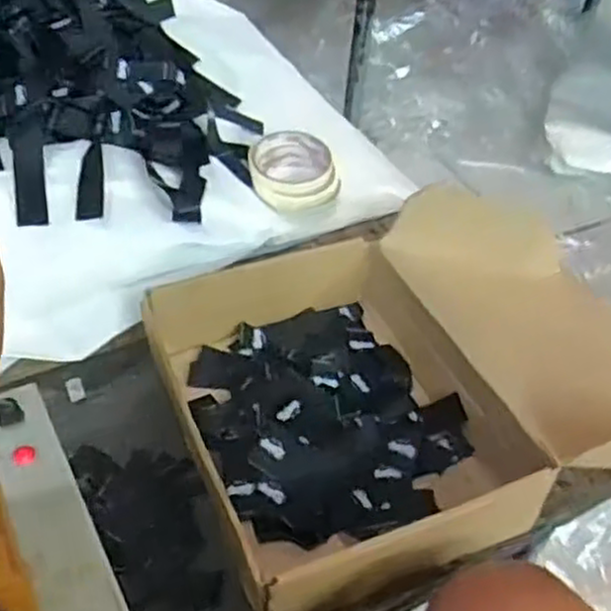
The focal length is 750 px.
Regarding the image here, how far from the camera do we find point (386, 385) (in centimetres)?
62.5

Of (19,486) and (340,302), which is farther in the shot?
(340,302)

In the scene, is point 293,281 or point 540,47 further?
point 540,47

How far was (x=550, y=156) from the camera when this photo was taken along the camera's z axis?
59.40 inches

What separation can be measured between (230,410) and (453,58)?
108.9 cm

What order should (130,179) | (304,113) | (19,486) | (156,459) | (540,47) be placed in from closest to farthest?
(19,486) < (156,459) < (130,179) < (304,113) < (540,47)

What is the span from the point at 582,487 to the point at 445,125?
1069mm

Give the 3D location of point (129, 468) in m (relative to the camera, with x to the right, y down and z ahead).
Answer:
(-0.132, 0.122, 0.561)

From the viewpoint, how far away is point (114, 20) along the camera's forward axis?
0.810 meters

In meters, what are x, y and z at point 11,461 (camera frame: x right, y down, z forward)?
(-0.164, 0.087, 0.417)

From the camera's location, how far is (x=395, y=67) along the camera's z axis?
1452mm

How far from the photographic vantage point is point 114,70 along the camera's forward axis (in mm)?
768

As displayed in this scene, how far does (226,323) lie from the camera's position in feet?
2.170

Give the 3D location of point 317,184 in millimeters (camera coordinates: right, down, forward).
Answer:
(12, -123, 764)

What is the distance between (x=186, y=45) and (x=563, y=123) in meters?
0.996

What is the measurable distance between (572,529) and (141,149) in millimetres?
678

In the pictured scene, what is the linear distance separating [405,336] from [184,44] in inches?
17.92

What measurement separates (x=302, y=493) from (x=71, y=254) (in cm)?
27.0

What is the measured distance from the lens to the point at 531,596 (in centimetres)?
42.5

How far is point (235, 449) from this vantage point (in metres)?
0.567

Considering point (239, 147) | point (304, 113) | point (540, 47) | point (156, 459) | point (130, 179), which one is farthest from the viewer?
point (540, 47)

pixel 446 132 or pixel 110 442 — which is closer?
pixel 110 442

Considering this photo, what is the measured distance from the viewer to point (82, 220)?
620mm
